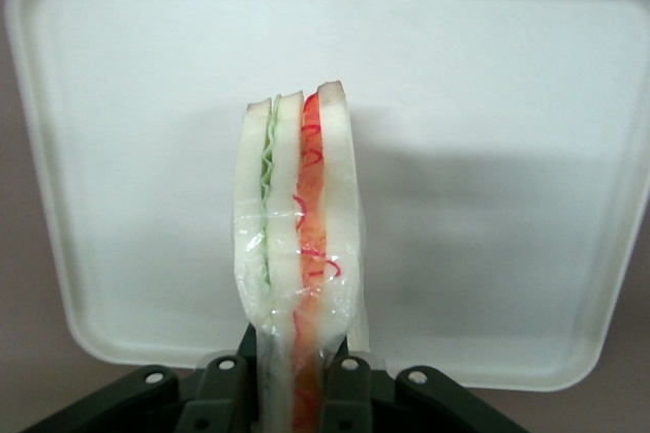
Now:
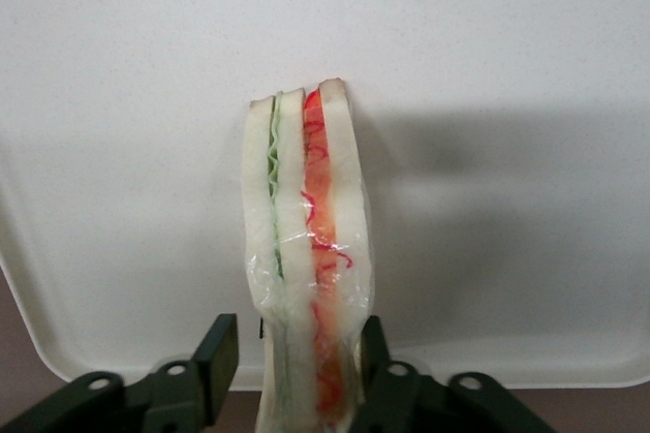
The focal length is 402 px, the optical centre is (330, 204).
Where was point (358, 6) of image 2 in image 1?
[377, 80]
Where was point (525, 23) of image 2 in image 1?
[497, 108]
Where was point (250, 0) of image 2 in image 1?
[297, 64]
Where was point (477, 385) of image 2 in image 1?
on the gripper
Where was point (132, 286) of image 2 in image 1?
[162, 275]
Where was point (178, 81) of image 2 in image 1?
[231, 116]
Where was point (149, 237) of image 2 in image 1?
[184, 235]
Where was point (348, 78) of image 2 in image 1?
[364, 130]
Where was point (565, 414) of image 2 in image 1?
[503, 412]
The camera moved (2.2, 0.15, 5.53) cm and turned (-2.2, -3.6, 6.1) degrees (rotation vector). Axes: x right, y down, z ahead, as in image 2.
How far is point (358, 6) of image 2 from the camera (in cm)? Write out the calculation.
Match in image 1: (377, 80)
Lens distortion: small
With the camera's turn undone = (377, 80) rotated by (2.2, 3.6, -6.1) degrees = (389, 56)
Parallax in y = 56 - 6 = 50 px
Pixels from centre = 56 - 204 = -148 px
Depth = (focal length * move down - pixels from centre * move ahead) / parallax = (402 * 0.15 - (-148) * 5.53) / 50 = (60.3 - (-818.44)) / 50 = 878.74 / 50 = 17.6 cm
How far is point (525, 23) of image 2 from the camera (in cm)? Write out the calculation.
Match in image 1: (497, 108)
Lens distortion: small
With the camera's turn undone = (497, 108) rotated by (2.2, 3.6, -6.1) degrees = (517, 69)
Parallax in y = 69 - 23 = 46 px
Pixels from centre = 69 - 204 = -135 px
Depth = (focal length * move down - pixels from centre * move ahead) / parallax = (402 * 0.15 - (-135) * 5.53) / 46 = (60.3 - (-746.55)) / 46 = 806.85 / 46 = 17.5 cm
